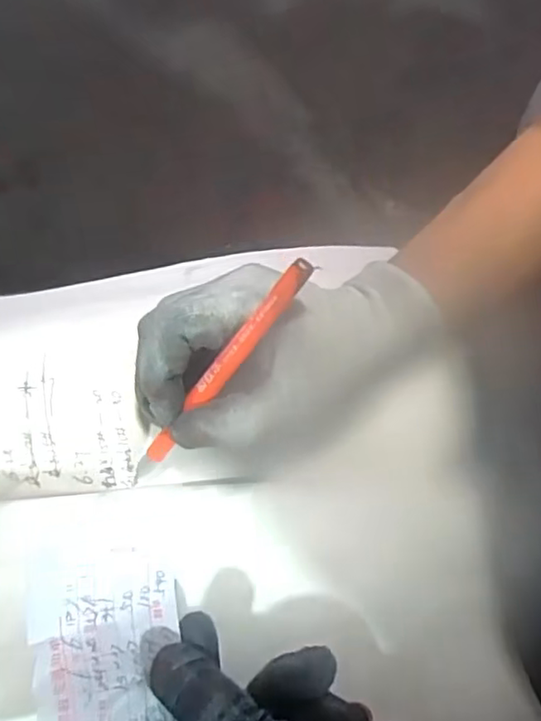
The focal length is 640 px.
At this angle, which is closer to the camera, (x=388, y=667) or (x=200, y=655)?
(x=200, y=655)

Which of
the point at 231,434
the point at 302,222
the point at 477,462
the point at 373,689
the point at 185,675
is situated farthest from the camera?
the point at 302,222

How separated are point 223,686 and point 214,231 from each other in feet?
2.309

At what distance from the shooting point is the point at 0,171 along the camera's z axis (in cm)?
88.5

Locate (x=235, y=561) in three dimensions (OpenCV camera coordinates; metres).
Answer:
(-0.017, 0.097, 0.310)

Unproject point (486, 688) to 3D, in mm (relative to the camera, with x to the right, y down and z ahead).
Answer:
(104, 159, 319)

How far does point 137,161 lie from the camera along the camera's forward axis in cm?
89.2

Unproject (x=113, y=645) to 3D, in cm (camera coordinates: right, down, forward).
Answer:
(-6.3, 11.4, 25.4)

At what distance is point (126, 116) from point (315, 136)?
0.270 meters

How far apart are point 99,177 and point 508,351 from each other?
0.706 m

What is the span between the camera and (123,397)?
32.5cm

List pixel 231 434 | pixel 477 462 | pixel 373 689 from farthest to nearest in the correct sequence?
pixel 477 462 → pixel 373 689 → pixel 231 434

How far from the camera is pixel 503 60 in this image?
0.920 meters

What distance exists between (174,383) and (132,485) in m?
0.071

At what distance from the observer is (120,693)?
0.245 metres

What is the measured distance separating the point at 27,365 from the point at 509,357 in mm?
252

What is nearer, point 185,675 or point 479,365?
point 185,675

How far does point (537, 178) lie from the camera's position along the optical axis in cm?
33.7

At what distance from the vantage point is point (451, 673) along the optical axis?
0.320 m

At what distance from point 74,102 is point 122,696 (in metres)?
0.842

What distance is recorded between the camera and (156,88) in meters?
0.922

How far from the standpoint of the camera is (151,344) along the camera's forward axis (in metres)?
0.273
